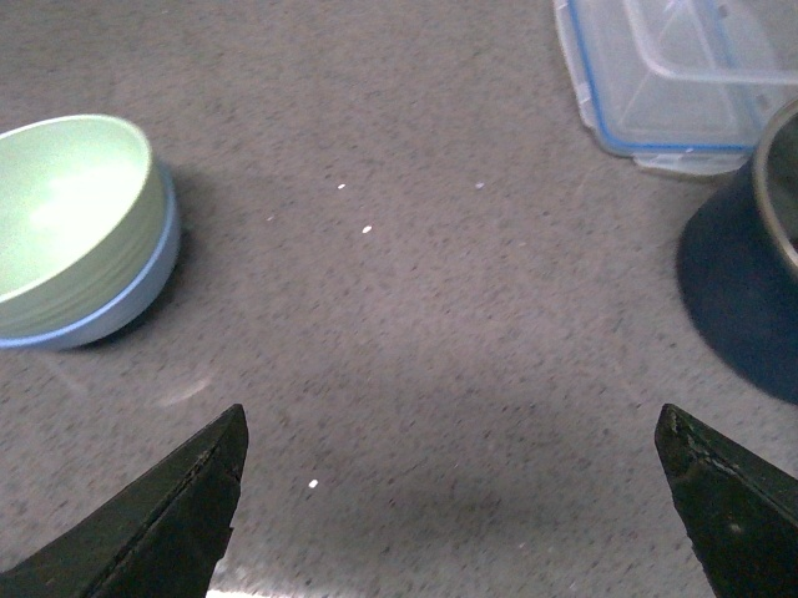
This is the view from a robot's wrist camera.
<question>What side-to-side motion aligns the claw with the dark pot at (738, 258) in cm? Round it.</question>
<answer>Right 17 cm.</answer>
<question>What's the along-axis gap between the gripper tips and the green bowl at (81, 187) in cm? Round it.</question>
<answer>21 cm.</answer>
<question>left/right distance from the fingertips to the blue bowl at (140, 293)
In cm, please. Round it.</question>
<answer>Left 14 cm.</answer>
<question>Which direction, left or right, aligns the end effector with the green bowl at (81, 187)?</question>
<answer>Left.</answer>
